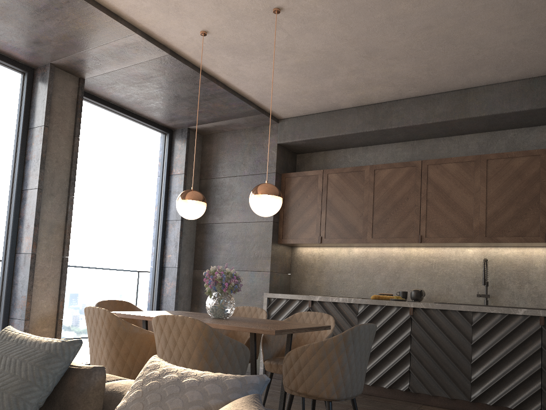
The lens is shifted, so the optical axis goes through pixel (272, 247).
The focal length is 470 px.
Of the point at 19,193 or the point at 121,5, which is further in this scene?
the point at 19,193

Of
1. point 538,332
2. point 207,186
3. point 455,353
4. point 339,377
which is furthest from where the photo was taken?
point 207,186

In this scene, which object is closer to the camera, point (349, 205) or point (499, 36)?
point (499, 36)

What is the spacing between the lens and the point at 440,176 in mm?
4781

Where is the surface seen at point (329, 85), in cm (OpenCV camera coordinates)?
(57, -162, 471)

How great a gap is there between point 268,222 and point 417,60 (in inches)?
95.3

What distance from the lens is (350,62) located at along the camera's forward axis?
4.21 meters

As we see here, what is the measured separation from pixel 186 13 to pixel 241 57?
0.75 m

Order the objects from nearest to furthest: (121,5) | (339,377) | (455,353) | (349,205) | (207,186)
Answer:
(339,377)
(121,5)
(455,353)
(349,205)
(207,186)

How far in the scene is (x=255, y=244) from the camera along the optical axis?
5719mm

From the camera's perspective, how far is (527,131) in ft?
15.5

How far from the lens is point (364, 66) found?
14.0ft

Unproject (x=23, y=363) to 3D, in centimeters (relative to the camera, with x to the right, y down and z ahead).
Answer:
(-91, 42, 173)

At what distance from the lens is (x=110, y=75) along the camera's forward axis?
464cm

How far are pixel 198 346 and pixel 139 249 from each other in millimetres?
3499

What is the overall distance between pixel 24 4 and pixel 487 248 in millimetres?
4608

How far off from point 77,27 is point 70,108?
1.04 meters

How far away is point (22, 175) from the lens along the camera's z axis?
4471mm

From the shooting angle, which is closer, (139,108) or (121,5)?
(121,5)

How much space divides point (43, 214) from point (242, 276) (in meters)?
2.32

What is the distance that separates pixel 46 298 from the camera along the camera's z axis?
4.44 meters

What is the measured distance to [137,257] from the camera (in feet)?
18.8

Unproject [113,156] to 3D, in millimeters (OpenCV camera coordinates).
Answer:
(-1835, -1060, 5429)
